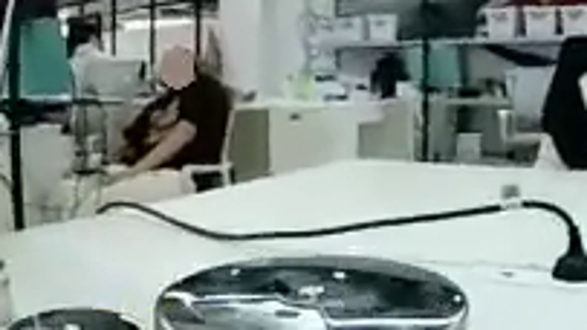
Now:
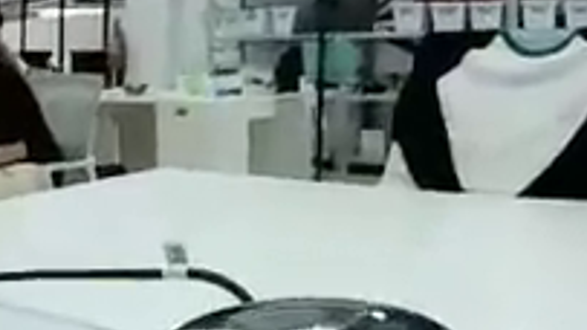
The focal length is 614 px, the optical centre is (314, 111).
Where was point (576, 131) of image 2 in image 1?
out of view
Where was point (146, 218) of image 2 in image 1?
[374, 194]
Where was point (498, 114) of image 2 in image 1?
out of view
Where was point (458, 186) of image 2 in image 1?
out of view
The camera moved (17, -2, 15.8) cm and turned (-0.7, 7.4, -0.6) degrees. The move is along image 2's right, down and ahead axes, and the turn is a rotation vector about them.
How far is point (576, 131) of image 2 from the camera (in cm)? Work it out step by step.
Match in image 1: out of view, so can't triangulate
Depth: about 83.6 cm
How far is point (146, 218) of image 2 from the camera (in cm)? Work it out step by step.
Match in image 1: (374, 194)
Lens distortion: too large to triangulate
Depth: about 69.0 cm
